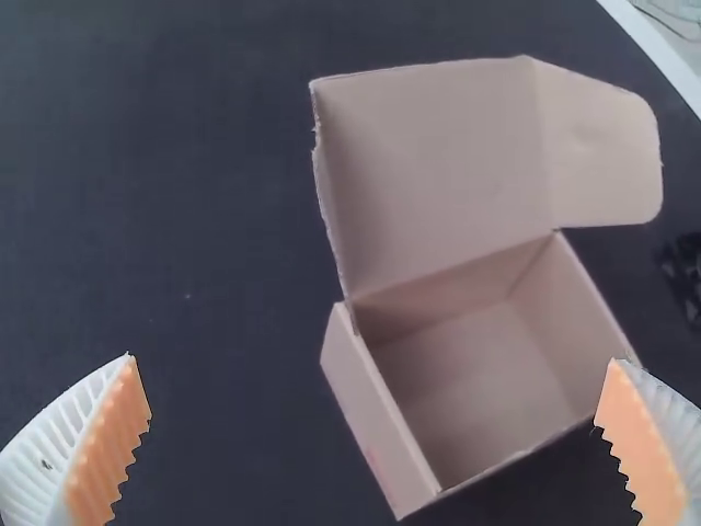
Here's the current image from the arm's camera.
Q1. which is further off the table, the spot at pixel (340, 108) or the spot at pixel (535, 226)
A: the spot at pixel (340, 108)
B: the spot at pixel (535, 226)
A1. A: the spot at pixel (340, 108)

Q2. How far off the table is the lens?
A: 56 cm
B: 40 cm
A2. B: 40 cm

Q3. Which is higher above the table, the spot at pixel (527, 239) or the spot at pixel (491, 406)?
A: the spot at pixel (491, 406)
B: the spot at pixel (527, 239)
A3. B: the spot at pixel (527, 239)

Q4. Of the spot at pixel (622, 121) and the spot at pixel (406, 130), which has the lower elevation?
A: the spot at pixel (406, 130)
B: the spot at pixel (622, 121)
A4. A: the spot at pixel (406, 130)

